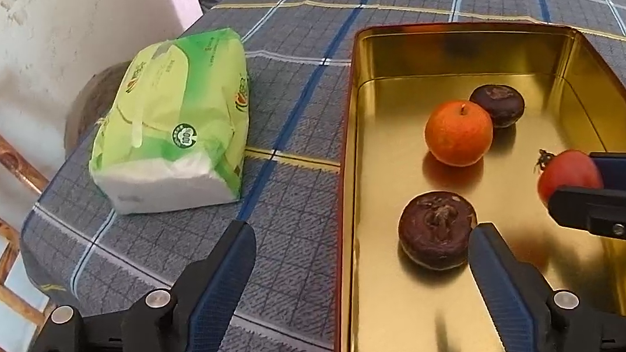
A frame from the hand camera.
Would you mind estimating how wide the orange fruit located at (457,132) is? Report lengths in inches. roughly 1.6 inches
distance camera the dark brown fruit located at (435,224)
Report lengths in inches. roughly 6.4 inches
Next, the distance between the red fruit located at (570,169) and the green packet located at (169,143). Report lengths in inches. roughly 8.4 inches
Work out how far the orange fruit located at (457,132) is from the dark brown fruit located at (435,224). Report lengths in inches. roughly 2.3 inches
